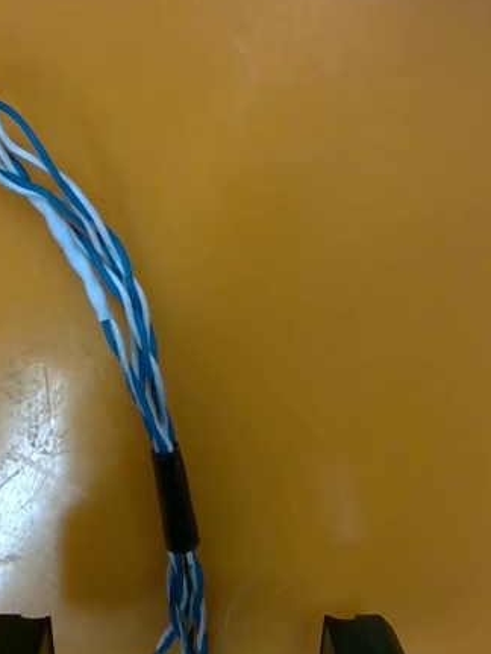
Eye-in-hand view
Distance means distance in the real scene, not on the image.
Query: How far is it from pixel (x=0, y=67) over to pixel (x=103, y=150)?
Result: approx 0.021 metres
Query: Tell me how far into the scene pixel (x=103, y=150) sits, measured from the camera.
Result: I'd say 0.096 metres.
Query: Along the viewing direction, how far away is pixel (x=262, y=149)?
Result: Maybe 0.095 metres.
